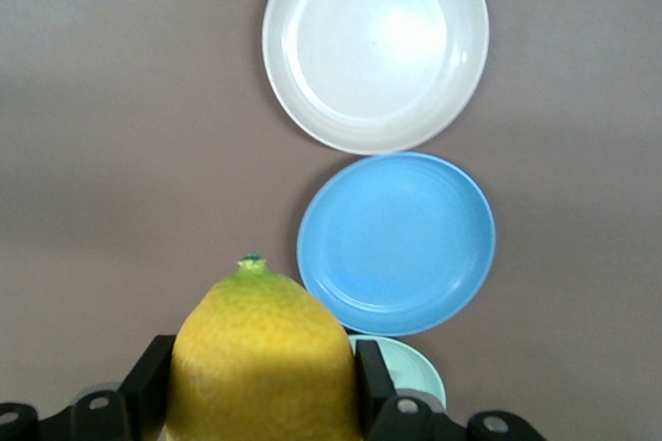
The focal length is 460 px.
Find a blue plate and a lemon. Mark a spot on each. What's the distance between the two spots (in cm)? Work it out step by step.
Blue plate: at (395, 247), depth ≈ 48.0 cm
Lemon: at (263, 408), depth ≈ 12.5 cm
Offset in the image plane ≈ 11.3 cm
Depth offset = 48.0 - 12.5 = 35.5 cm
Straight-line distance = √(offset in the image plane² + depth offset²) = √(11.3² + 35.5²) = 37.3 cm
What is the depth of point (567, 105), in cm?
44.6
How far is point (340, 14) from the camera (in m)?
0.412
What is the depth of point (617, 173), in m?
0.467
